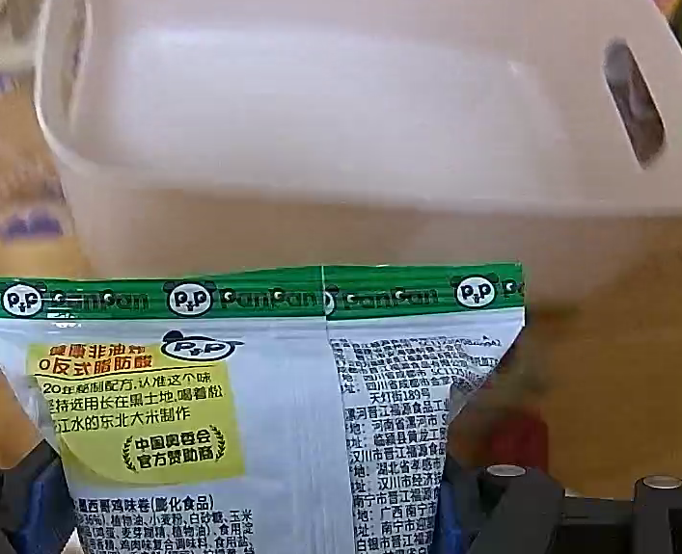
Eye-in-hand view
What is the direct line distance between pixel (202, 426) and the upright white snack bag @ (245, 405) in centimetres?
0.9 centimeters
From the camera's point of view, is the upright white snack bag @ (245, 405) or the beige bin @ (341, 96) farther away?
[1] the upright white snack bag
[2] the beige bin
2
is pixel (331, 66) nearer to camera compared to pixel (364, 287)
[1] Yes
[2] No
2
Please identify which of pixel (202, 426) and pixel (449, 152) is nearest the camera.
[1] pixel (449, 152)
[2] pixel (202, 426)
2
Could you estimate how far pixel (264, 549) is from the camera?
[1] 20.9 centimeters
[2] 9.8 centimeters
2
